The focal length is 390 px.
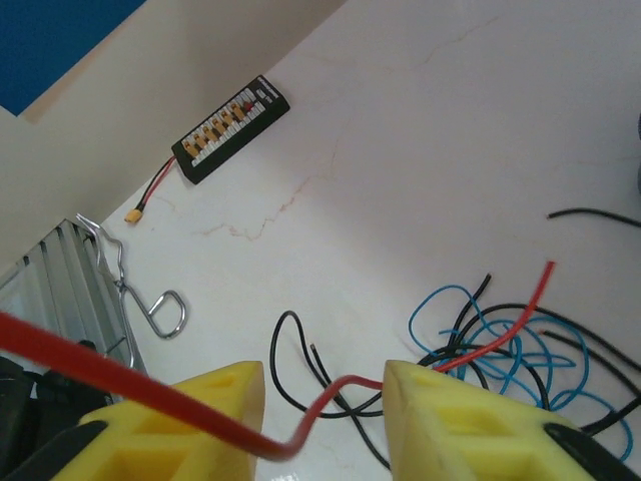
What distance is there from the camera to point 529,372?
23.6cm

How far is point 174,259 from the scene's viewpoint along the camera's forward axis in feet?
1.345

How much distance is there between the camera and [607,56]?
315mm

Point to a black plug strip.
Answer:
(230, 125)

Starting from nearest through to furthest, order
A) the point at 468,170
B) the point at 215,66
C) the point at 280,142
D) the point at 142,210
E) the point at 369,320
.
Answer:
the point at 369,320
the point at 468,170
the point at 280,142
the point at 142,210
the point at 215,66

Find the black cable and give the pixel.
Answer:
(273, 352)

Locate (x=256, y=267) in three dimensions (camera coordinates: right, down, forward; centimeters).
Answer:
(-5.6, 2.4, 36.1)

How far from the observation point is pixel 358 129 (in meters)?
0.390

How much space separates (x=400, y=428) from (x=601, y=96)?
33.7 centimetres

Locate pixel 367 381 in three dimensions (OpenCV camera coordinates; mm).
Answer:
(33, 96, 267)

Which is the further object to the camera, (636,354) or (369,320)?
(369,320)

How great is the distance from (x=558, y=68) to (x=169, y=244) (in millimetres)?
404

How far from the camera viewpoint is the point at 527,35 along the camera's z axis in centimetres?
35.9

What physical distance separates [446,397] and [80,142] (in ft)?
1.785

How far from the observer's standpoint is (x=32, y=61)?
41.4 cm

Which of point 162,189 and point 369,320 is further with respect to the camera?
point 162,189

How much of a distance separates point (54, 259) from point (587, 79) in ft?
1.980

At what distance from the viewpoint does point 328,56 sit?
467mm

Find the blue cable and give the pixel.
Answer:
[507,379]

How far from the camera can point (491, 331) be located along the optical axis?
9.76 inches
